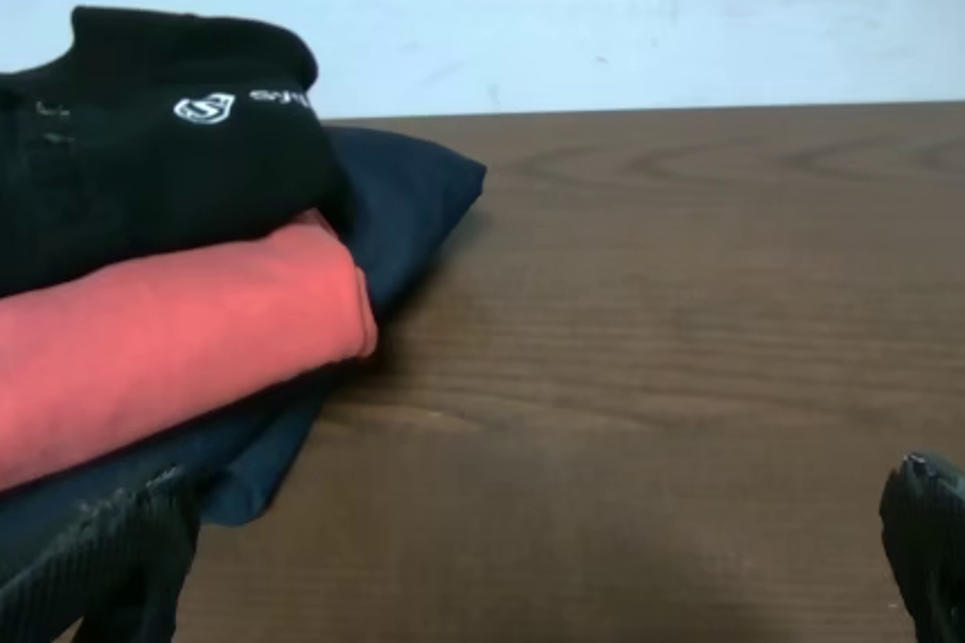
Q1. How far must I push the gripper forward so the fingertips line up with the black garment at pixel (19, 179) in millimetres?
A1. 175 millimeters.

Q2. How far must I push the gripper forward so the fingertips line up with the red cloth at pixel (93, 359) in millimetres?
A2. 130 millimeters.

Q3. How far must I push the gripper forward so the fingertips line up with the dark garment at pixel (413, 181) in millimetres?
A3. 294 millimeters.

Q4. How far must I push the gripper forward so the fingertips line up with the white logo at pixel (204, 111) in millimetres?
A4. 219 millimeters.

Q5. In which direction and by how much should the end effector translate sideways to align with the white logo at pixel (204, 111) in millimetres?
A5. Left: 138 millimeters.

